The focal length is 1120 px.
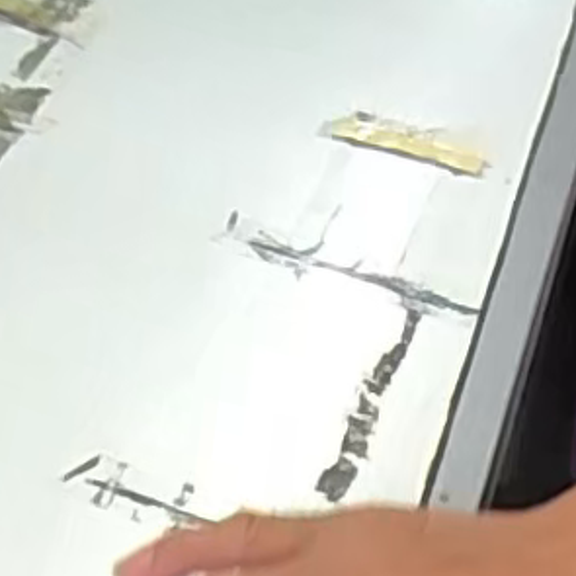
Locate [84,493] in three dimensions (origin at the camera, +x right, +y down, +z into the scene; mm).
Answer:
(-68, 69, 376)

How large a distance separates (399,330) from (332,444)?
52mm

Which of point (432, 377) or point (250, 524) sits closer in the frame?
point (250, 524)

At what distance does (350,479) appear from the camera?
37.9cm

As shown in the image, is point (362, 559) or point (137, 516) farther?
point (137, 516)

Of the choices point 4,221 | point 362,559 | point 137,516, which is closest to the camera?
point 362,559

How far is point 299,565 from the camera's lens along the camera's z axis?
320 mm

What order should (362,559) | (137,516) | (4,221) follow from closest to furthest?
(362,559) < (137,516) < (4,221)

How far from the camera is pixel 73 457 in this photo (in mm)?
384

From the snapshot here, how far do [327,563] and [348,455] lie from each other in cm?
6.8

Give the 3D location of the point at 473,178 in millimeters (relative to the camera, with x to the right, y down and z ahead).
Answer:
(75, -44, 452)

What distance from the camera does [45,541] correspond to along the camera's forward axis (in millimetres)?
366

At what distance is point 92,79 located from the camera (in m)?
0.49

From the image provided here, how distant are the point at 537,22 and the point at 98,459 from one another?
0.35m

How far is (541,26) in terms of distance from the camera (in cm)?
59.8

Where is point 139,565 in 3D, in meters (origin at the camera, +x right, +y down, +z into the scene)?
(-0.045, 0.084, 0.340)

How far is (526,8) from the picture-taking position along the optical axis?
0.59 metres

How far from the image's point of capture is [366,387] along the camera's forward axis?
39.6cm

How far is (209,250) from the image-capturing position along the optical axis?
439 mm

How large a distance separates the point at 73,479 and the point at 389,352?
120 mm

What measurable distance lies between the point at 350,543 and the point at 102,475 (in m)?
0.10

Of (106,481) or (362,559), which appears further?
(106,481)

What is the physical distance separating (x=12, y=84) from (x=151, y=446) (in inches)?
7.78
